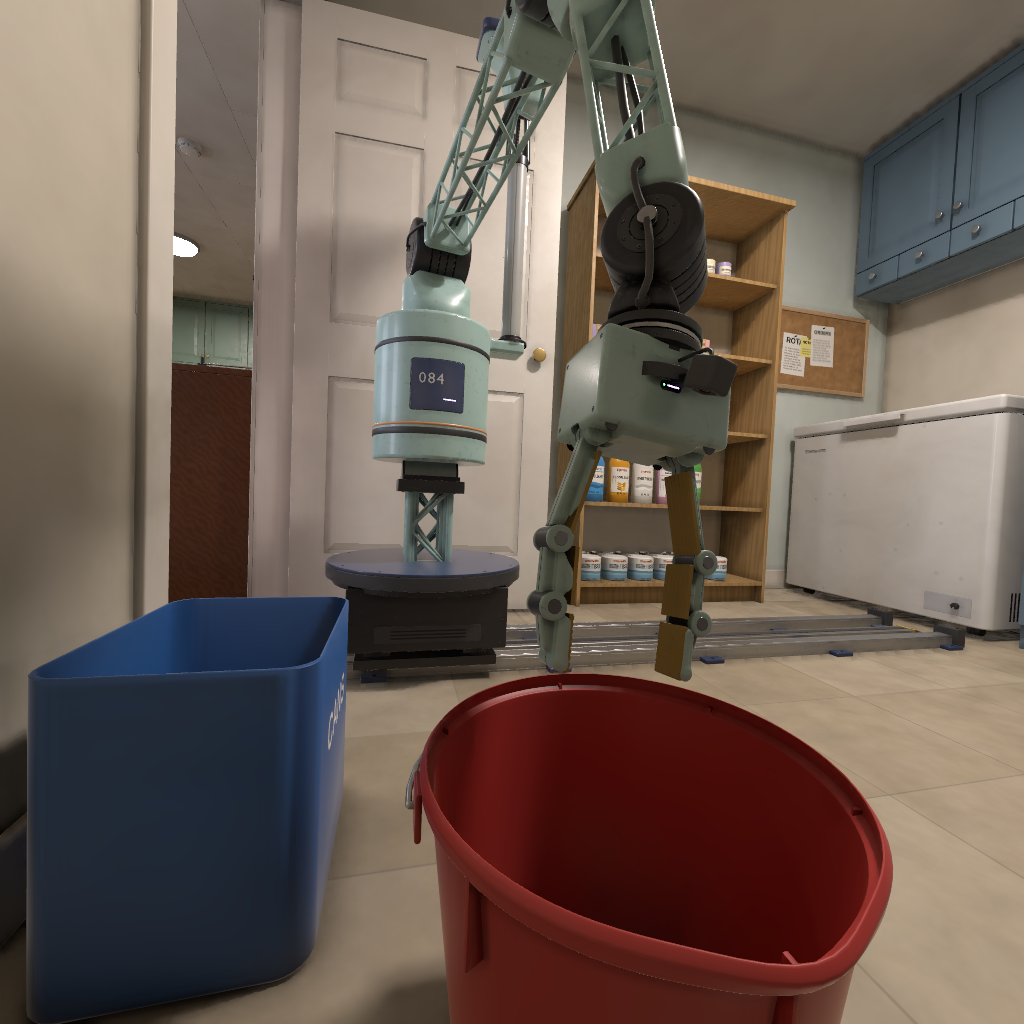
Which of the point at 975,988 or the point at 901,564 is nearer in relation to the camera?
the point at 975,988

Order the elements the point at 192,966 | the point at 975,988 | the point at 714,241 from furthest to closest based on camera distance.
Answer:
the point at 714,241, the point at 975,988, the point at 192,966

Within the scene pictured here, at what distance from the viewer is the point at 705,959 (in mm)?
175

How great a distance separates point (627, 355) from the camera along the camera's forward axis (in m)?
0.35

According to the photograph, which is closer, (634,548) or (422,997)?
(422,997)

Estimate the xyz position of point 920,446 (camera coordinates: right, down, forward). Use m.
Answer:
(1.592, -0.255, 1.796)

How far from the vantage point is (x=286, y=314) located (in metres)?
1.56

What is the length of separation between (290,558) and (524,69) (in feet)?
4.64

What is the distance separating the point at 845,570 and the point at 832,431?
64.7 cm

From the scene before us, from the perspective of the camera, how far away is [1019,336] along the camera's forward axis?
2.01 meters

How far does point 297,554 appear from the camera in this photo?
1556 mm

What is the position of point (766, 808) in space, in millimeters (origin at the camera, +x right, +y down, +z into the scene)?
(196, 228, 355)

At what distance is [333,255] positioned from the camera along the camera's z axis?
154.5 centimetres

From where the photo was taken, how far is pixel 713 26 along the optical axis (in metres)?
1.82

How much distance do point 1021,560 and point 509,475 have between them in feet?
5.92

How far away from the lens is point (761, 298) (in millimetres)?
2117

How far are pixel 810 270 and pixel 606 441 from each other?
2820 mm

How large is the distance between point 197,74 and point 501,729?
124.30 inches

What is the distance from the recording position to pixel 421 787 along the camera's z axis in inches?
10.75

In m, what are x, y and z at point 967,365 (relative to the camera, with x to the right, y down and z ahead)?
(2.166, -0.697, 2.191)

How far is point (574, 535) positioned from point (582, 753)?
146.6 cm

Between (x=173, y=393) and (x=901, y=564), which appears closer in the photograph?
(x=173, y=393)

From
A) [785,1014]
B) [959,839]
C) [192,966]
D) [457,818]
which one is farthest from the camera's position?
[959,839]
